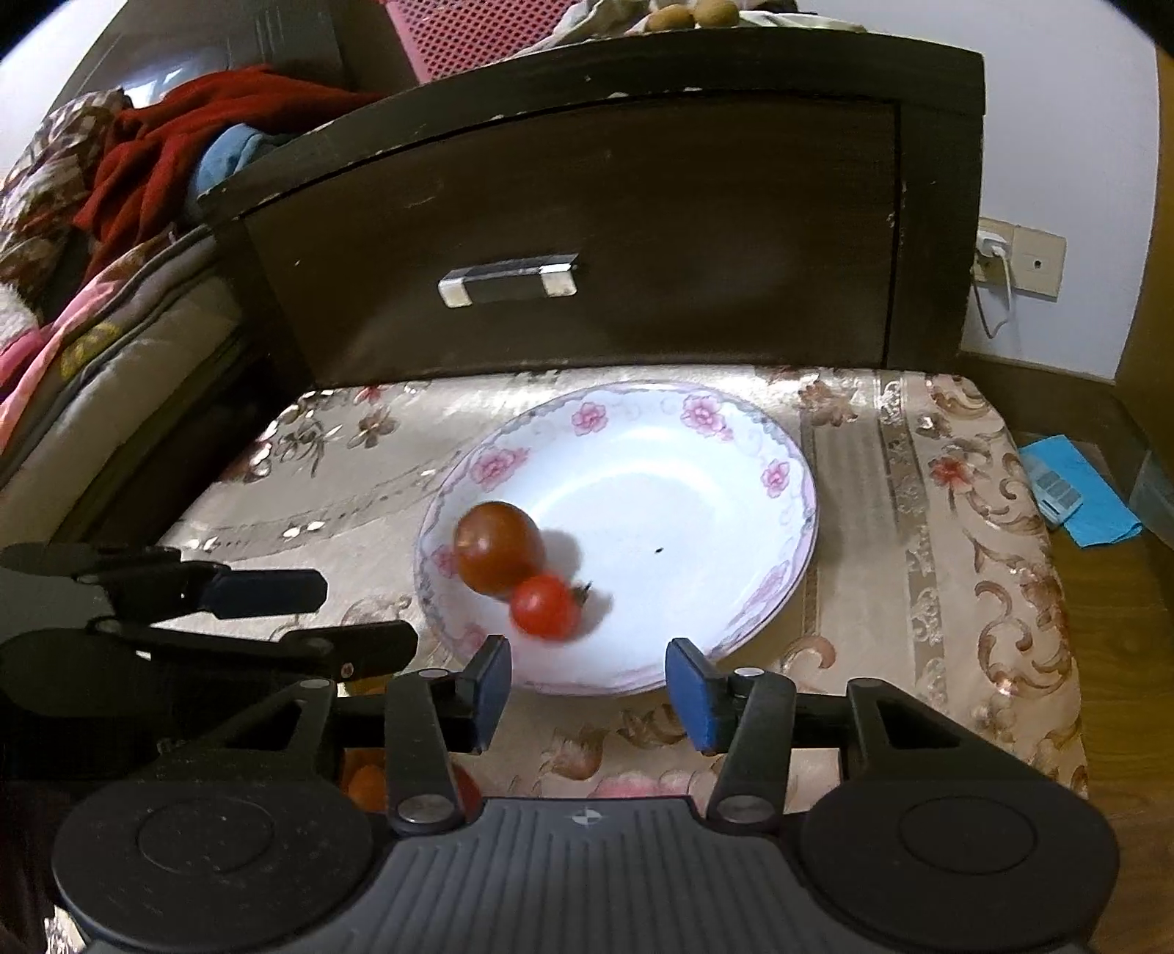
<question>Is the white floral plate at (733,441) to the left or right of the large dark red tomato at (497,547) in the image?</question>
<answer>right</answer>
<question>Which way along the image's horizontal axis does the small red cherry tomato at (544,605) need to go to meet the white floral plate at (733,441)? Reply with left or right.</question>
<answer>right</answer>
<question>To get the small red cherry tomato at (544,605) onto the white floral plate at (733,441), is the required image direction down or up?</question>
<answer>up</answer>
